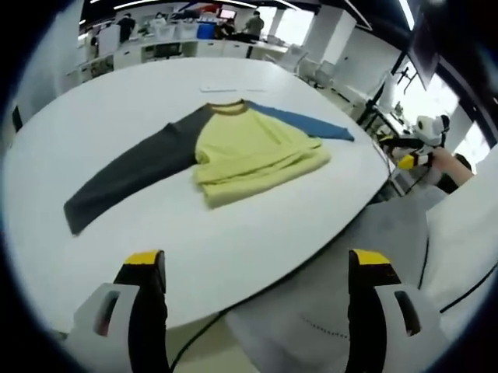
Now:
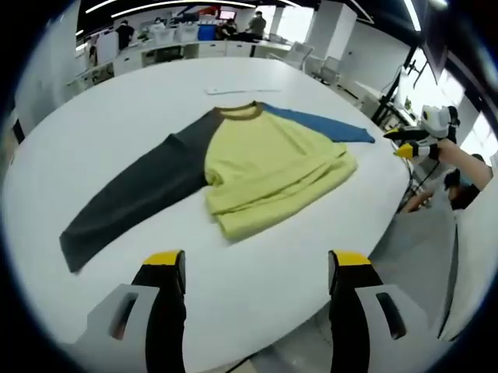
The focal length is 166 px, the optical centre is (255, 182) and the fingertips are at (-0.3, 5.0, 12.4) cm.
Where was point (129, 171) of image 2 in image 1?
[132, 151]
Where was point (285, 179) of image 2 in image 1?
[260, 162]
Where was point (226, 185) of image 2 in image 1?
[211, 163]
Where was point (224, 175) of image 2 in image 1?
[210, 156]
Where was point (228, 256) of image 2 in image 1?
[209, 220]
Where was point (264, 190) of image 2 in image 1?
[242, 169]
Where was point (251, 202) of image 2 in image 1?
[231, 177]
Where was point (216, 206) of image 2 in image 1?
[201, 178]
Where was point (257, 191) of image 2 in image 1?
[235, 169]
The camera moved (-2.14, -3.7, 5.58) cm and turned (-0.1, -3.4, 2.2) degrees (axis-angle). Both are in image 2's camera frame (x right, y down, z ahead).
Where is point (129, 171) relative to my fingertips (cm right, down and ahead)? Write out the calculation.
In image 1: (132, 151)
Lens distortion: too large to triangulate
Depth by eye ≈ 23.1 cm
Right of the camera ≈ -22.5 cm
Down from the camera ≈ -2.1 cm
From the fingertips = (right, down, depth) − fingertips = (-22.5, -2.1, 23.1) − (-0.3, 5.0, 12.4) = (-22.2, -7.1, 10.7) cm
Would the fingertips close on that exact spot? no
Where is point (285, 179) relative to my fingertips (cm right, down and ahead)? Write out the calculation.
In image 1: (260, 162)
Lens distortion: small
With the camera's turn undone = (260, 162) rotated by (0.1, 3.4, -2.2) degrees = (269, 161)
Parallax in y = 161 − 179 = -18 px
Pixels from centre = 161 − 182 = -21 px
Depth = (focal length × move down − pixels from centre × move ahead) ÷ parallax = (166 × (-3.7) − (-21) × 5.58) ÷ (-18) = (-614.2 − (-117.18)) ÷ (-18) = -497.02 ÷ (-18) = 27.6 cm
Right of the camera = (x − centre x) × depth ÷ focal length = (285 − 255) × 27.6 ÷ 166 = 5.0 cm
Down from the camera = (y − centre y) × depth ÷ focal length = (179 − 182) × 27.6 ÷ 166 = -0.5 cm
From the fingertips = (right, down, depth) − fingertips = (5.0, -0.5, 27.6) − (-0.3, 5.0, 12.4) = (5.3, -5.5, 15.2) cm
Would the fingertips close on that exact spot? no
